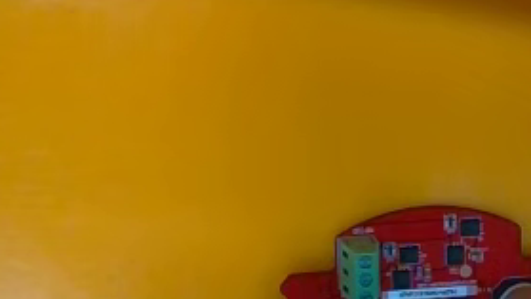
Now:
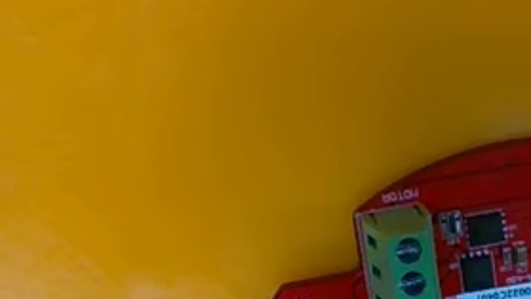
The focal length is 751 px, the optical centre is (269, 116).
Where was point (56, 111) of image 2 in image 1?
[175, 161]
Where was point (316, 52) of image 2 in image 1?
[327, 145]
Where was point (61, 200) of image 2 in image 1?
[169, 211]
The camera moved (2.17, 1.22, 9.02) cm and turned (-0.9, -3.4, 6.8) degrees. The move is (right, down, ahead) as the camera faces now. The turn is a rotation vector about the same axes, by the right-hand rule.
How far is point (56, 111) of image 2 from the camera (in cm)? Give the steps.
Same point in image 1: (175, 161)
Lens distortion: small
With the camera's turn undone = (175, 161) rotated by (0.9, 3.4, -6.8) degrees = (225, 157)
Parallax in x = 225 − 56 = 169 px
Pixels from centre = 225 − 269 = -44 px
Depth = (focal length × move right − pixels from centre × move ahead) / parallax = (751 × 2.17 − (-44) × 9.02) / 169 = (1629.67 − (-396.88)) / 169 = 2026.55 / 169 = 12.0 cm
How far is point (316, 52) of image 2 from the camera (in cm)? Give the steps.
Same point in image 1: (327, 145)
Lens distortion: small
With the camera's turn undone = (327, 145) rotated by (0.9, 3.4, -6.8) degrees = (374, 124)
Parallax in y = 124 − 52 = 72 px
Pixels from centre = 124 − 116 = 8 px
Depth = (focal length × move down − pixels from centre × move ahead) / parallax = (751 × 1.22 − 8 × 9.02) / 72 = (916.22 − 72.16) / 72 = 844.06 / 72 = 11.7 cm
